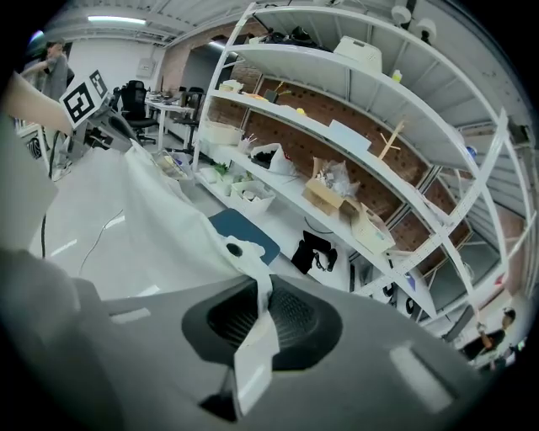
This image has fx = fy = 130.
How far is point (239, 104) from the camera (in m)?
1.341
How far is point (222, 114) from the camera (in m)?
1.519
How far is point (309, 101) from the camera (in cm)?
97.7
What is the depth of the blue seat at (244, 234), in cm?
68.4
